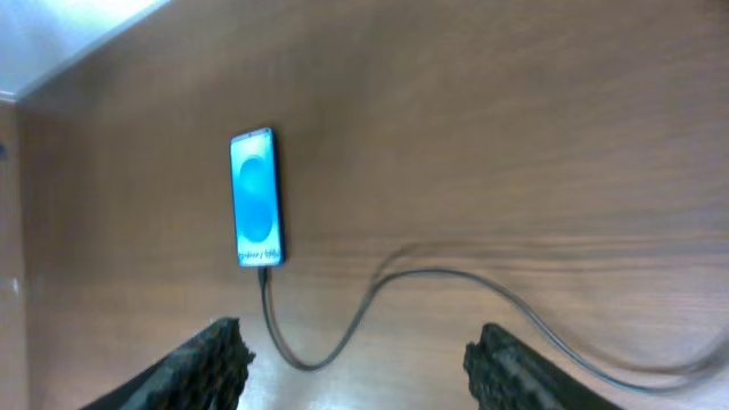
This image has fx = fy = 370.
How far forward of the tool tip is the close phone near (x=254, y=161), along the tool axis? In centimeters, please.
Around 35.5 centimeters.
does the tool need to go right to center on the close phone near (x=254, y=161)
No.
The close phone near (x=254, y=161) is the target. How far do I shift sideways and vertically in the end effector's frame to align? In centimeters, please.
Left: 13.1 centimeters, down: 6.7 centimeters.
